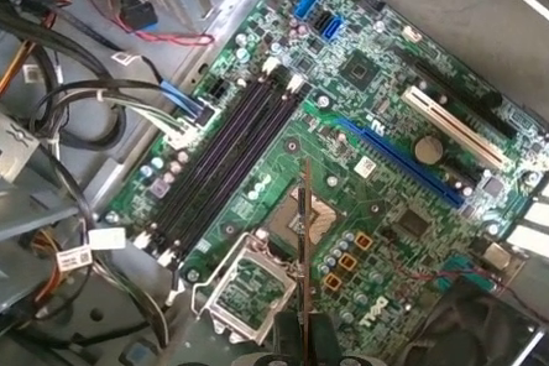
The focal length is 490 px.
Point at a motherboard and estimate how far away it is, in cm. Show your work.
Position in the image: (428, 161)
Edges: (216, 328), (446, 52)
Size in the image = √((446 − 216)² + (328 − 52)²) = 359 px
True size ≈ 25.2 cm
Distance = focal length × true size ÷ size in the image = 490 × 25.2 ÷ 359 = 34.4 cm
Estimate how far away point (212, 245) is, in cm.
35.4
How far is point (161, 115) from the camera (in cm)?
30.4
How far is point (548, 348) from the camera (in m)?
0.23
